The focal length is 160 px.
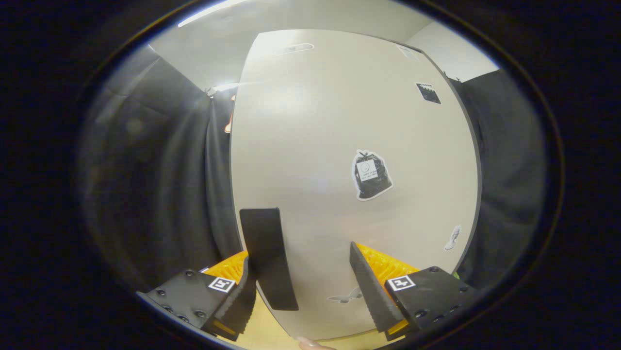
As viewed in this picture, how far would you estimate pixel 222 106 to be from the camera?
0.668m

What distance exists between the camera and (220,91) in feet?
2.259

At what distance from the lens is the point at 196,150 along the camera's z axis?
0.592m

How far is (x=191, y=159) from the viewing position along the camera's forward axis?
560 millimetres

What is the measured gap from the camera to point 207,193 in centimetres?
62.3

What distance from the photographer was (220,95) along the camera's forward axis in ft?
2.239

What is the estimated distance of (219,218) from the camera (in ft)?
2.010

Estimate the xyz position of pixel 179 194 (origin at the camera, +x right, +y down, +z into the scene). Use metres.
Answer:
(-0.570, 0.062, 0.484)

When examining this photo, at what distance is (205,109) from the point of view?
0.624m

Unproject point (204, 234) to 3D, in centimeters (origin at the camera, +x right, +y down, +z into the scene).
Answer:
(-51.1, 28.3, 57.0)

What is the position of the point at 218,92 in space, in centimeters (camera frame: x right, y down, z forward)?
(-58.9, -62.1, 68.8)

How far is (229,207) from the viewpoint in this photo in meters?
0.616

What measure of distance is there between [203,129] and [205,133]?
1.13 inches

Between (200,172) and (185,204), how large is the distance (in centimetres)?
19.1
